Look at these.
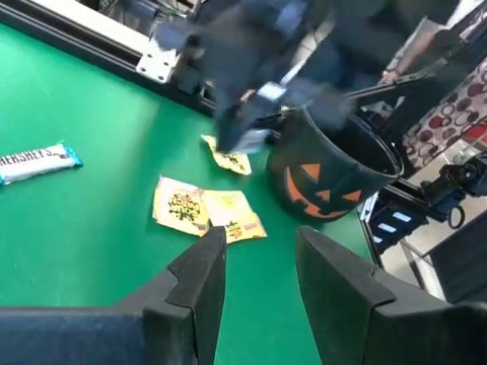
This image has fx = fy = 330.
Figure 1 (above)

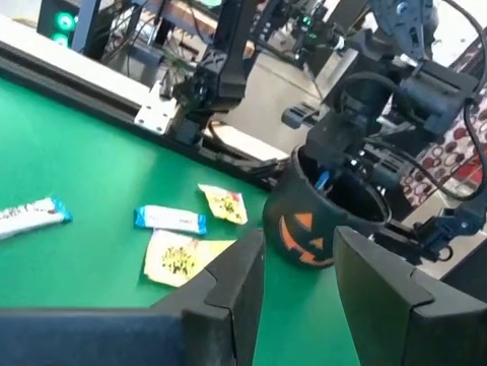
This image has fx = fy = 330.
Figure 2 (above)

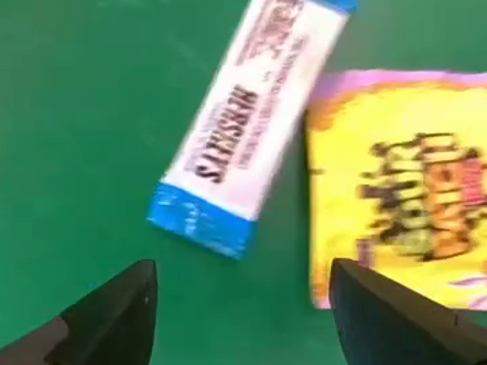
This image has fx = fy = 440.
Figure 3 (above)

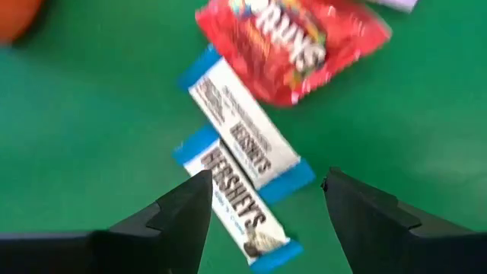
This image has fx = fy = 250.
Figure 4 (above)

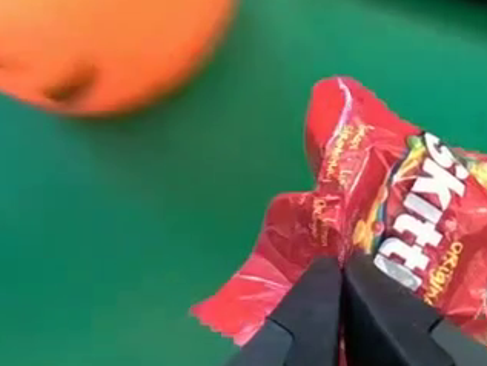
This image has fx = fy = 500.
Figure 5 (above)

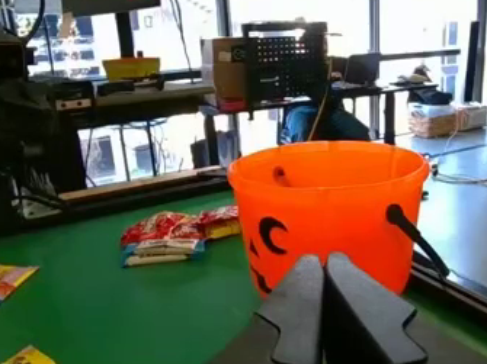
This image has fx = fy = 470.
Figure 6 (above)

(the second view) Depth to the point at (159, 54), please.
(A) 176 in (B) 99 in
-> B
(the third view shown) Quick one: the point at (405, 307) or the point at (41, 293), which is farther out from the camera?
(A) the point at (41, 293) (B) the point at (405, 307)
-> A
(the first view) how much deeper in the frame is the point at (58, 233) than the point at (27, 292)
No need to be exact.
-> 2 in
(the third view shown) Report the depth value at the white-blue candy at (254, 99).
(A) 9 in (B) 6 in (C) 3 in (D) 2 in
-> B
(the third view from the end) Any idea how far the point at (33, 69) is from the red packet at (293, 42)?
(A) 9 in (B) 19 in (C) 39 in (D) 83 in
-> A
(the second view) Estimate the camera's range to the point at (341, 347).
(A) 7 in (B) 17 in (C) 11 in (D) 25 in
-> B
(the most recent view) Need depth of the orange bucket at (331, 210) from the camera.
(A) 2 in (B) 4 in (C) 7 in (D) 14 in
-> D
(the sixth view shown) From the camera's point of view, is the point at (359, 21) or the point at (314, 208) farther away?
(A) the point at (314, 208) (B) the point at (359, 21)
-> B
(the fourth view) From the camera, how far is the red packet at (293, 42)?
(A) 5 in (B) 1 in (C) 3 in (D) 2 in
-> A
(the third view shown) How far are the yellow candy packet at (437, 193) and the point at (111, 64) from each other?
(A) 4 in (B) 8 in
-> A
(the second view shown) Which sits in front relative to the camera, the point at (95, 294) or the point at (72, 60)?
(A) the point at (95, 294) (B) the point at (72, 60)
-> A
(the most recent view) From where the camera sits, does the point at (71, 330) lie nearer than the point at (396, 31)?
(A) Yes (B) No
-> A
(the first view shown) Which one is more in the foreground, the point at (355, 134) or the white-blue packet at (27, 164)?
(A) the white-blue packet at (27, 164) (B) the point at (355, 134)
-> A
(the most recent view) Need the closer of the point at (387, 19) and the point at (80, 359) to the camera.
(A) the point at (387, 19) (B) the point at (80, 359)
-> B
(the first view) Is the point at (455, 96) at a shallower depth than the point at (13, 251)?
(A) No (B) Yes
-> A
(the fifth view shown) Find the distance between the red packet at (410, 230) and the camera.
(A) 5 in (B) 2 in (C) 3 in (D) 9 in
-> A
